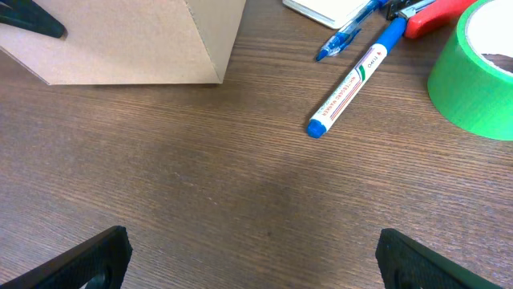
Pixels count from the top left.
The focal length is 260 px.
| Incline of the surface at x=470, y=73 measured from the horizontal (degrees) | 88 |
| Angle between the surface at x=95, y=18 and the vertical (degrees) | 4 |
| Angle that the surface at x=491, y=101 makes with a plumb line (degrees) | 0 |
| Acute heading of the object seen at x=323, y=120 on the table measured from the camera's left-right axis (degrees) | 49 |
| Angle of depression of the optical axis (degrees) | 59 |
